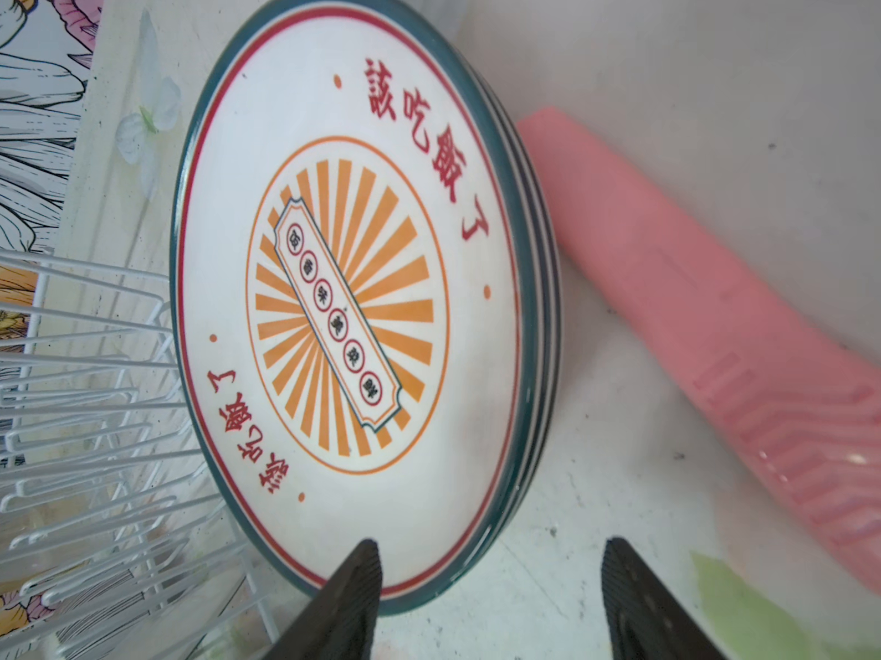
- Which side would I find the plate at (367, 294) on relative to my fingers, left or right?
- Left.
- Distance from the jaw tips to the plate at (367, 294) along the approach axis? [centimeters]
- Approximately 7.2 centimeters.
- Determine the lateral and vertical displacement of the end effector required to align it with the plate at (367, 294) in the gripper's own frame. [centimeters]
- 4.5 centimeters left; 4.1 centimeters up.
